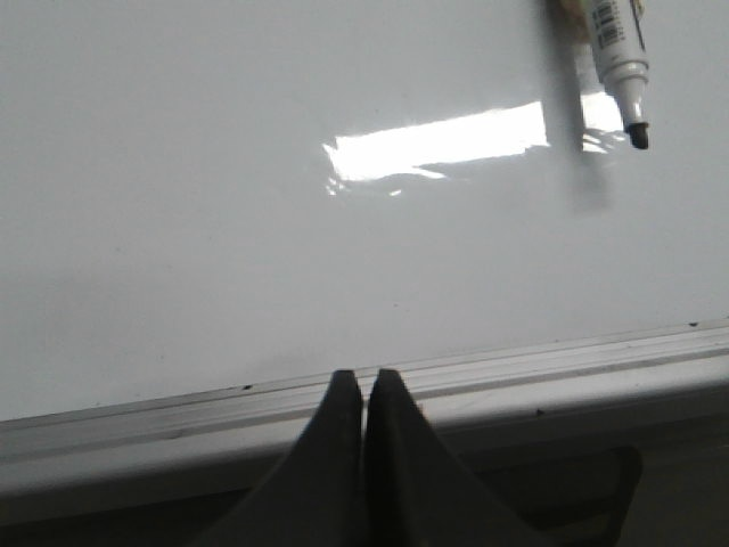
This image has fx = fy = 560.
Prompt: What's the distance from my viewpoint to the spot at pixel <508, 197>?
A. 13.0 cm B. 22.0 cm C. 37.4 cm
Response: B

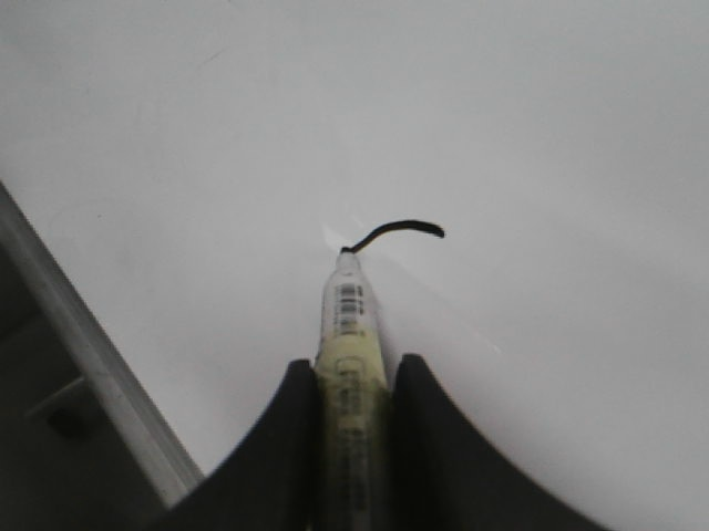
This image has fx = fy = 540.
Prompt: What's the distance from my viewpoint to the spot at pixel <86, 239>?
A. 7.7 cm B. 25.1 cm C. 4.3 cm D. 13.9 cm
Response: B

